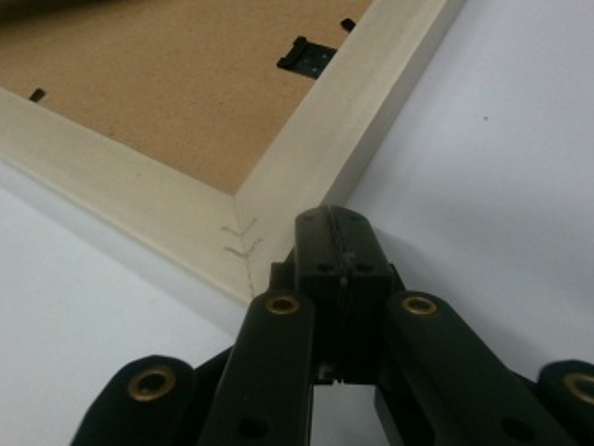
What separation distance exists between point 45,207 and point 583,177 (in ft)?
0.556

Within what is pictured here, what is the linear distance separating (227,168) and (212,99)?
0.039 m

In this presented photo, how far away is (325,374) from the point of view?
7.9 cm

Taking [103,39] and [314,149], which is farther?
[103,39]

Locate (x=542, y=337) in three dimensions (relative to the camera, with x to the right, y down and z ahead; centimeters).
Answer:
(6.1, 2.8, 10.1)

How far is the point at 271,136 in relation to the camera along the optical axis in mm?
134

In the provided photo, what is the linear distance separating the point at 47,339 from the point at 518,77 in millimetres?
174

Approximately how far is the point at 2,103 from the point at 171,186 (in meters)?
0.111

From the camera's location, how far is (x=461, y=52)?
0.146m

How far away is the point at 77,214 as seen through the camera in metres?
0.128

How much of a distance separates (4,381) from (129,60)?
5.29 inches

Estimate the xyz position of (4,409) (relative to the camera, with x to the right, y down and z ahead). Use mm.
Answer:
(-85, 54, 114)

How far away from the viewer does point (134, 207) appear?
11.9cm

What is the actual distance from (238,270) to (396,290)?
0.040 metres

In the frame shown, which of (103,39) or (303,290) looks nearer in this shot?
(303,290)

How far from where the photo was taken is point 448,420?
0.049m

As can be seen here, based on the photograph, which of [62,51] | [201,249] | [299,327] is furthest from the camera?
[62,51]

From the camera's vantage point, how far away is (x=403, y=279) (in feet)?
0.370

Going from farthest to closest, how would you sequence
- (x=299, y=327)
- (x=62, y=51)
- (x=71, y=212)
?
(x=62, y=51) → (x=71, y=212) → (x=299, y=327)

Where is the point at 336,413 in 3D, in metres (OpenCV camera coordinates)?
(0.010, 0.047, 0.099)

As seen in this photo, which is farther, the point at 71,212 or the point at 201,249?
the point at 71,212

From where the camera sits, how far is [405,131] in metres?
0.129

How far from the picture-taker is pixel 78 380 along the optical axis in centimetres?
11.4
